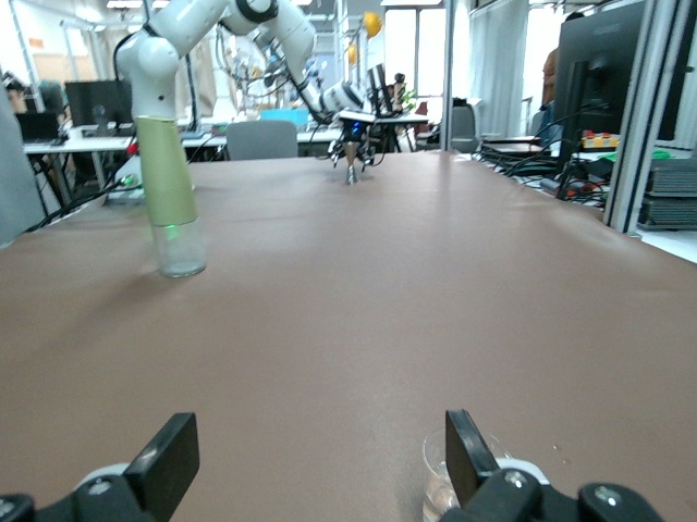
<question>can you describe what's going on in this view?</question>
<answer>a big brown tabletop fills most of the view, with black gripper fingers at the near edge and a clear glass partly hidden behind one of them. further back there's a jointed arm with a tool pointing down, and behind that an office or lab space with desks, chairs, monitors and cables.</answer>
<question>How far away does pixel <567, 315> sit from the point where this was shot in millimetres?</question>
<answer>510 millimeters.</answer>
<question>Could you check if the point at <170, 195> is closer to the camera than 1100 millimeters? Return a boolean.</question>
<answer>True</answer>
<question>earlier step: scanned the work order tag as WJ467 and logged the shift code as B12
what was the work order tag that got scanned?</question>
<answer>the work order tag was WJ467.</answer>
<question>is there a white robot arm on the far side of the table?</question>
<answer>yes, a white robot arm is mounted toward the back left of the table.</answer>
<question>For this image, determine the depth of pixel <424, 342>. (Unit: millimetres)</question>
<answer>470 millimeters.</answer>
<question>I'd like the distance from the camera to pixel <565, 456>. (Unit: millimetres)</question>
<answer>320 millimeters.</answer>
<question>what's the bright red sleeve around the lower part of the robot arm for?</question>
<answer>the sleeve is actually light green, not red, and the photo doesn't show what it's for.</answer>
